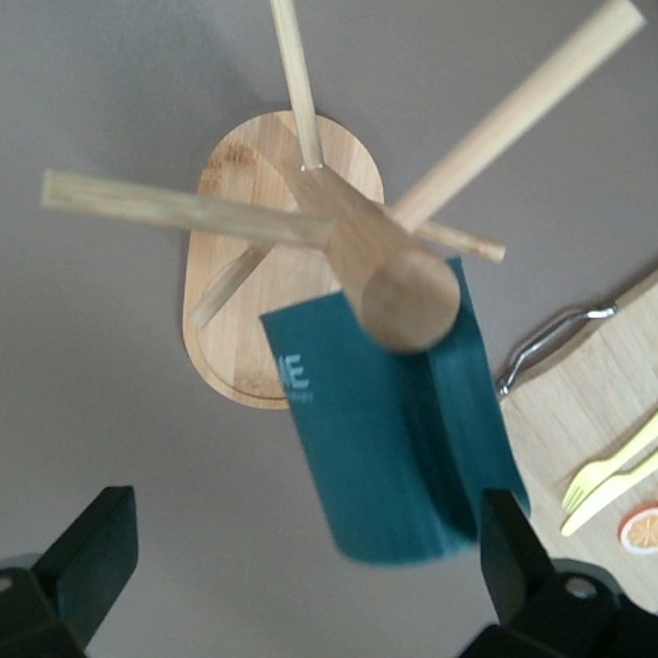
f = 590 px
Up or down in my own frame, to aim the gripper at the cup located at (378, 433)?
Up
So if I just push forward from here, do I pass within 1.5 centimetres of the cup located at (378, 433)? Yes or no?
No
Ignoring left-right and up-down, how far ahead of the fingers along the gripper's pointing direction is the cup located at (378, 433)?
About 0.9 centimetres
